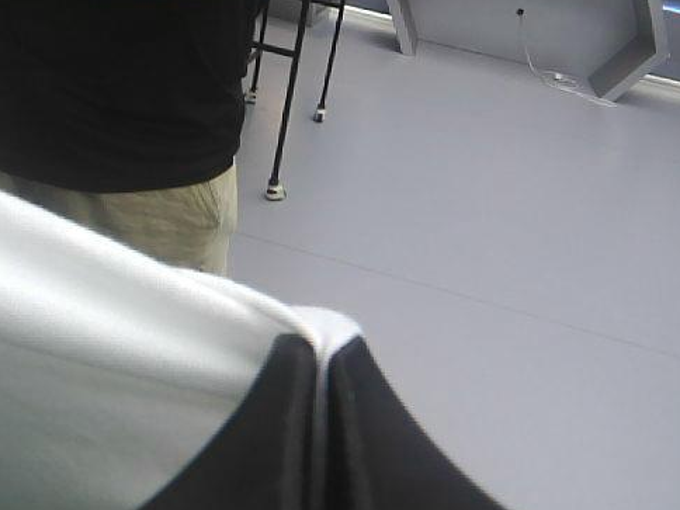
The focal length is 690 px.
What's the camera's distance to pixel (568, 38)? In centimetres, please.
356.4 centimetres
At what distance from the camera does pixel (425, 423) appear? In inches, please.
66.5 inches
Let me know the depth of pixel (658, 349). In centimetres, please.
214.3 centimetres
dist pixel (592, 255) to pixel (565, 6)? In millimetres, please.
1586 millimetres
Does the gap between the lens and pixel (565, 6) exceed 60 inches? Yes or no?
yes
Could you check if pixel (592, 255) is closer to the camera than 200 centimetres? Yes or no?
no
